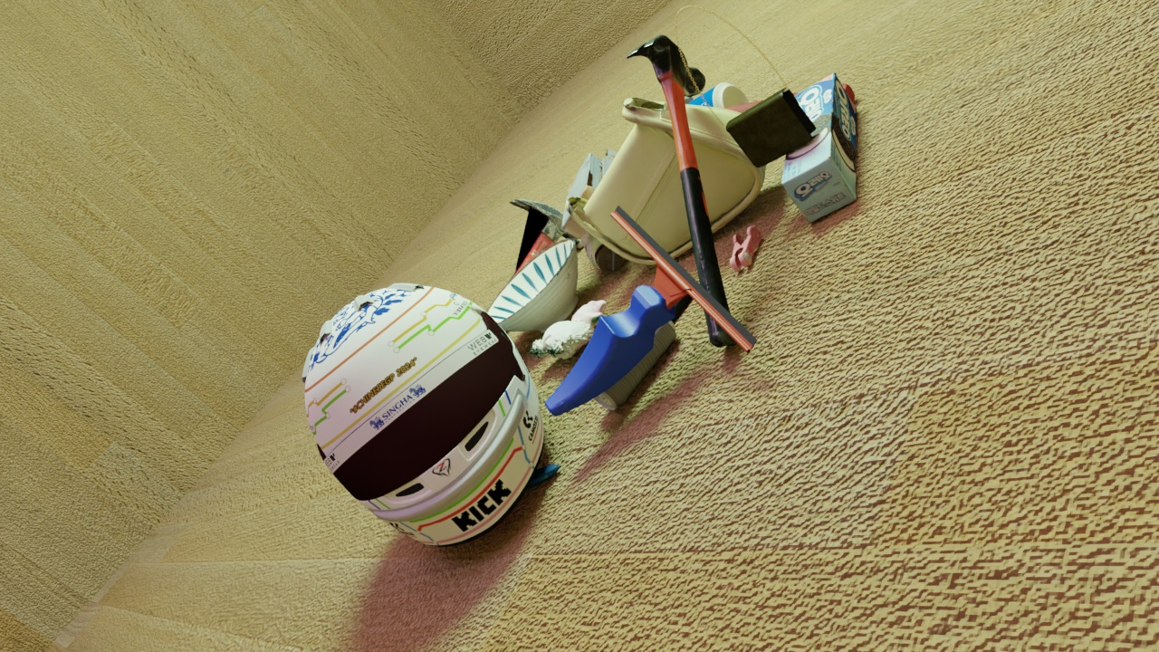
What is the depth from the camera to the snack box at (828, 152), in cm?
88.8
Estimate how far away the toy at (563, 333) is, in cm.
103.9
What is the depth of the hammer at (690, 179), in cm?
80.4
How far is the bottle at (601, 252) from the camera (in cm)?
119.5
